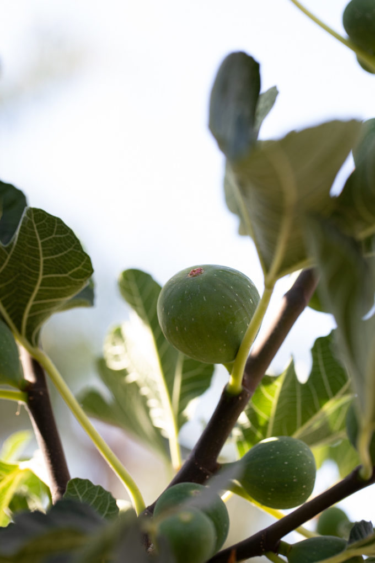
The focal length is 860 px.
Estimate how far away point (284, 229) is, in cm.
28.7
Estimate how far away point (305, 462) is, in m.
0.351
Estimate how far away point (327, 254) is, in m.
0.258
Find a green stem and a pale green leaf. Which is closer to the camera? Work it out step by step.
Green stem: at (89, 426), depth ≈ 38.4 cm
Pale green leaf: at (145, 372), depth ≈ 47.6 cm
Depths: 38.4 < 47.6
Closer: green stem
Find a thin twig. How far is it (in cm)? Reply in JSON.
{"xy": [46, 425], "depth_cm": 39.2}
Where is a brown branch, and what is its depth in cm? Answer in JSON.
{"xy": [251, 381], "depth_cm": 37.3}
